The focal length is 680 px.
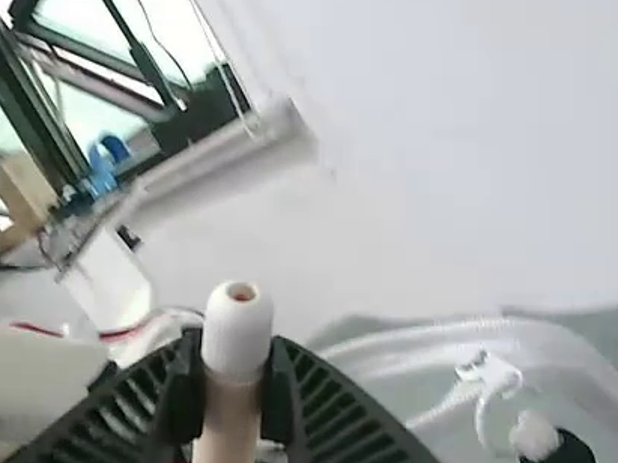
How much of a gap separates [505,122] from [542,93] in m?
0.040

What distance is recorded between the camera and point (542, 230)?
1.931 ft

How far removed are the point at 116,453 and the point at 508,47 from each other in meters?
0.483

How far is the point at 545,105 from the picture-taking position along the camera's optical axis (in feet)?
1.708

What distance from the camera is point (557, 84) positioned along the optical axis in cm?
50.5

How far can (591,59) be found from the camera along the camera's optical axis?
481mm

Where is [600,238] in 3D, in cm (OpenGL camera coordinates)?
(23.3, -0.5, -55.9)

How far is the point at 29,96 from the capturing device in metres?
1.403

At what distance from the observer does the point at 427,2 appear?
53.1 cm

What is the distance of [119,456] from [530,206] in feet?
1.756

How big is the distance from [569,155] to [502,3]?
127 millimetres

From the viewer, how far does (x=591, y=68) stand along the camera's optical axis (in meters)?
0.484

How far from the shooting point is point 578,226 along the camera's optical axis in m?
0.565

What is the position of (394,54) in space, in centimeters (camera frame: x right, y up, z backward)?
(7.2, 15.0, -57.6)

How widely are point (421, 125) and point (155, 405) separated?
525 millimetres

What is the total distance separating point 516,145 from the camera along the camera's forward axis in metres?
0.555

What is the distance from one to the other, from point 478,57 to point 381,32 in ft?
0.289

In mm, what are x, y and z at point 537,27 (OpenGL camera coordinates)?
(162, 145, -490)
